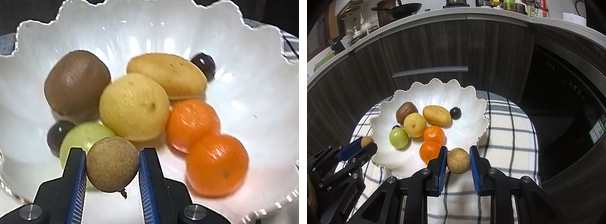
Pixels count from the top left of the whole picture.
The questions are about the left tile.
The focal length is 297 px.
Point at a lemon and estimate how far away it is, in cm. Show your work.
Pixel: (134, 107)
Endpoints: (103, 90), (166, 124)
Size in the image = √((166 − 103)² + (124 − 90)²) = 72 px
Real size ≈ 5.5 cm
Distance from the camera = focal length × real size ÷ size in the image = 297 × 5.5 ÷ 72 = 22.7 cm
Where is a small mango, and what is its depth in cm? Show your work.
Pixel: (167, 74)
Endpoints: (140, 55), (204, 96)
Size in the image = √((204 − 140)² + (96 − 55)²) = 76 px
Real size ≈ 7.3 cm
Distance from the camera = focal length × real size ÷ size in the image = 297 × 7.3 ÷ 76 = 28.5 cm
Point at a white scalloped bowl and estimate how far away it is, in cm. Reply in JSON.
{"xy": [260, 62], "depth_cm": 27.4}
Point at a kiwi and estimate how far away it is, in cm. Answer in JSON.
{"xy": [77, 85], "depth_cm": 25.1}
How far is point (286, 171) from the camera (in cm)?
17.5
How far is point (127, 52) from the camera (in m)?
0.336
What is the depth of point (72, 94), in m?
0.250
